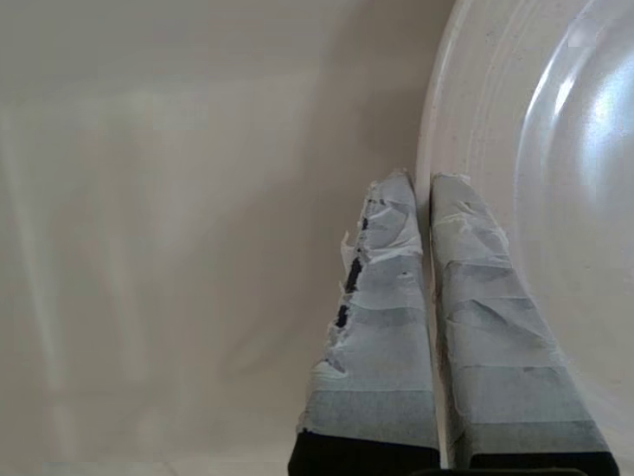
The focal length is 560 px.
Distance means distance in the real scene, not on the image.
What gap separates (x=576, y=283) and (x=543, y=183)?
31 millimetres

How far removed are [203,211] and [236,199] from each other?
11 mm

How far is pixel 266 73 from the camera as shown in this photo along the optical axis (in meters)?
0.164

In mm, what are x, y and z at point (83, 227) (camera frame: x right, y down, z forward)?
(-71, -3, 181)

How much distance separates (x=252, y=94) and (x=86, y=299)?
0.273 ft

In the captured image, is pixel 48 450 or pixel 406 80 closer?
pixel 406 80

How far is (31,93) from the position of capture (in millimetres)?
174

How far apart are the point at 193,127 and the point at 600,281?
129 mm

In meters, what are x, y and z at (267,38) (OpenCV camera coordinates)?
(-0.014, -0.057, 0.162)

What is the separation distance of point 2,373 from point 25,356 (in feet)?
0.035

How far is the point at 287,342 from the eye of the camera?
17.9 centimetres

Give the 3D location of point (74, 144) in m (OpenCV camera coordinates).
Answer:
(-0.072, -0.028, 0.176)

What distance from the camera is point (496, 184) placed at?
6.03 inches

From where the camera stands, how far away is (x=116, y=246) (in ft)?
0.592

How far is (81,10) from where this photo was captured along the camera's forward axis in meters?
0.167

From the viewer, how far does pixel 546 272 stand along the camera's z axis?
0.517 ft

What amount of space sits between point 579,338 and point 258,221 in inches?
4.04

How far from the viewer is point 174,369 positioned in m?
0.186

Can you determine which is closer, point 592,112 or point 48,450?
point 592,112

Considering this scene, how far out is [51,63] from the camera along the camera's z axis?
17.2 cm
